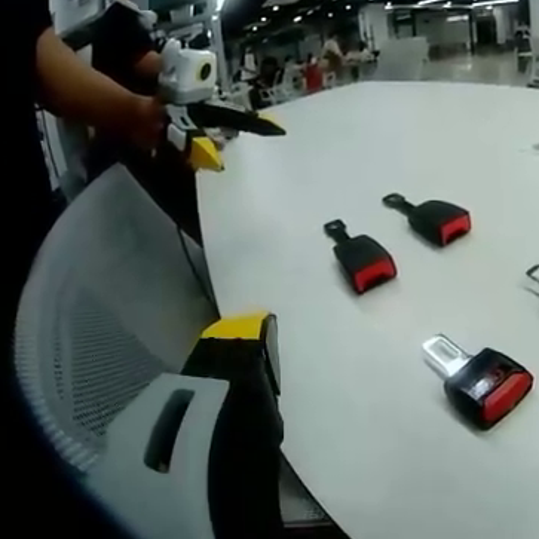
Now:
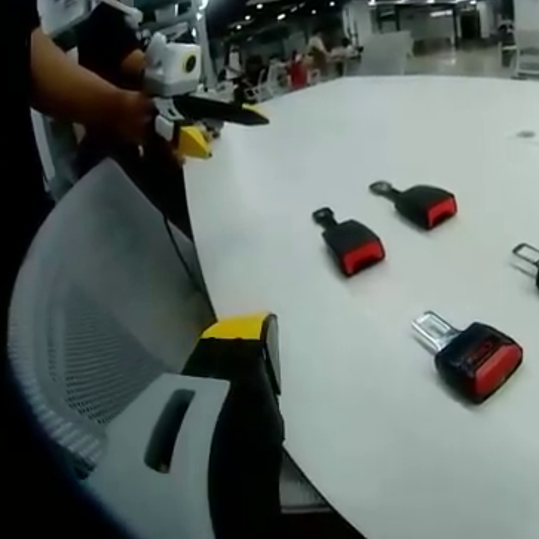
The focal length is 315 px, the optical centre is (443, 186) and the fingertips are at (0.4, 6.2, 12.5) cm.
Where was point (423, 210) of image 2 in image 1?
[437, 226]
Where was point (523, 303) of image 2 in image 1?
[535, 328]
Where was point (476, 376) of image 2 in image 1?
[485, 403]
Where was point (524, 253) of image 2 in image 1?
out of view
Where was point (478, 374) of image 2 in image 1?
[488, 401]
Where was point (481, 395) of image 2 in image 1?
[489, 421]
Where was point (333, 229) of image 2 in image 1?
[345, 244]
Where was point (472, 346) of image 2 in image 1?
[483, 373]
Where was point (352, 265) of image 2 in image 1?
[363, 282]
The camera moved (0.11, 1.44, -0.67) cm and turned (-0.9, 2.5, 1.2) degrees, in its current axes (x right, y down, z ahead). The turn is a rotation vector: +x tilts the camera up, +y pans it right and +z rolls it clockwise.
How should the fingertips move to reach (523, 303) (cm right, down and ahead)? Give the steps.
Match in image 1: (535, 328)
Lens distortion: too large to triangulate
Depth by eye ≈ 26.7 cm
Right of the camera ≈ 7.3 cm
Down from the camera ≈ 10.7 cm
Offset = (right, down, depth) - fingertips = (7.3, 10.7, 26.7) - (0.4, 6.2, 12.5) = (6.9, 4.5, 14.2) cm
Would the fingertips close on that exact spot? no
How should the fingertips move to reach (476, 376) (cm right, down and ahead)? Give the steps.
Match in image 1: (485, 403)
Lens distortion: too large to triangulate
Depth by eye ≈ 17.8 cm
Right of the camera ≈ 2.1 cm
Down from the camera ≈ 12.4 cm
Offset = (right, down, depth) - fingertips = (2.1, 12.4, 17.8) - (0.4, 6.2, 12.5) = (1.7, 6.2, 5.3) cm
Would the fingertips close on that exact spot? no
